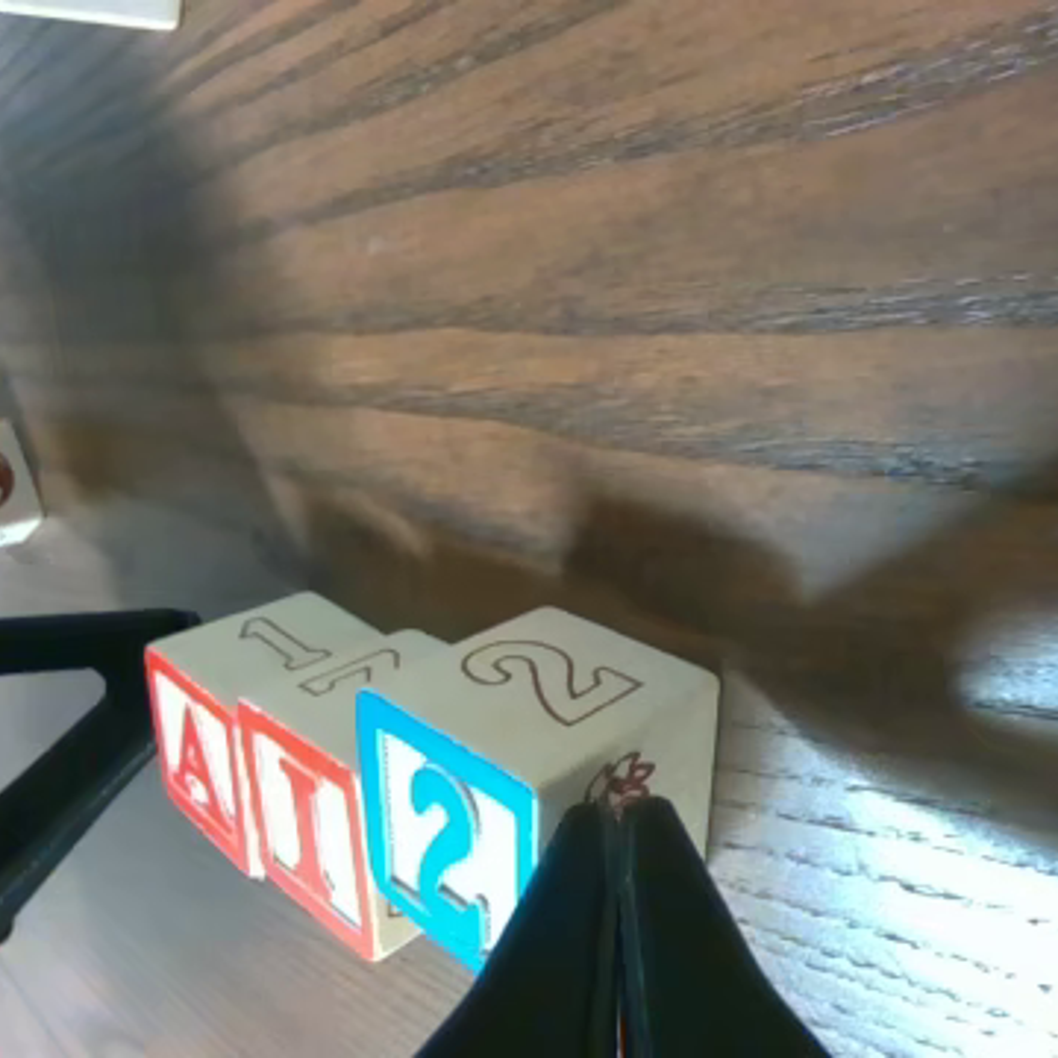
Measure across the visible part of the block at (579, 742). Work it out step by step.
Real span: about 4.5 cm
Endpoints: (369, 855), (709, 674)
Span in the image = sqrt((709 - 369)^2 + (855 - 674)^2) = 385 px
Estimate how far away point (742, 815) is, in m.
0.114
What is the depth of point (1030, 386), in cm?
7.9
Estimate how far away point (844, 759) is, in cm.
10.2
